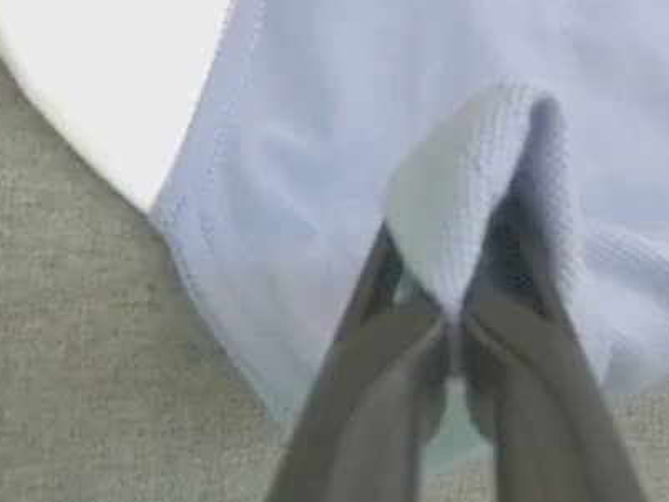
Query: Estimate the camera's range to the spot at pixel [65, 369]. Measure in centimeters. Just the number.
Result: 18.4
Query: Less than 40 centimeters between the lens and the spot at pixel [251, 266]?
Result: Yep
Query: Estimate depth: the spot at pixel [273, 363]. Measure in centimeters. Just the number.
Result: 19.4
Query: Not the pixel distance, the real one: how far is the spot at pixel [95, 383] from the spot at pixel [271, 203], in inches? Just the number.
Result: 2.2
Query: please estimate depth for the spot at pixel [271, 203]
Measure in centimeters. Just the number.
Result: 20.0
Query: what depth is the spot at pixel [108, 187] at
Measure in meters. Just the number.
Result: 0.193
